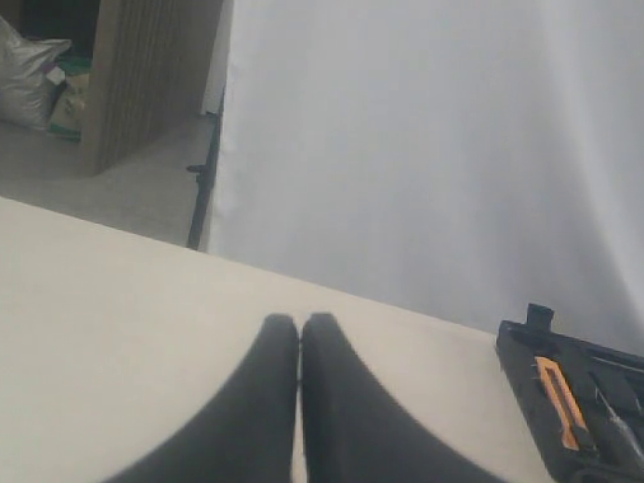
Input: For this image, determine the depth of the surface at (565, 153).
A. 0.513 metres
B. 1.054 metres
C. 1.510 metres
D. 0.735 metres
Output: D
Input: Find the depth of the surface at (164, 277).
A. 0.302 metres
B. 0.602 metres
Output: B
Input: When you look at this photo, can you tell me which of the two, the surface at (346, 102) or the surface at (312, 345), is positioned farther away from the camera that took it?
A. the surface at (312, 345)
B. the surface at (346, 102)
Output: B
Input: which one closer to camera, the surface at (474, 313) or the surface at (505, 89)?
A. the surface at (505, 89)
B. the surface at (474, 313)
Output: A
Input: what is distance of the surface at (357, 80) to the camera
A. 0.753 metres
B. 0.463 metres
Output: A
Input: How far is the surface at (357, 80) away from the surface at (312, 345)?
A. 0.687 metres
B. 0.347 metres
Output: A
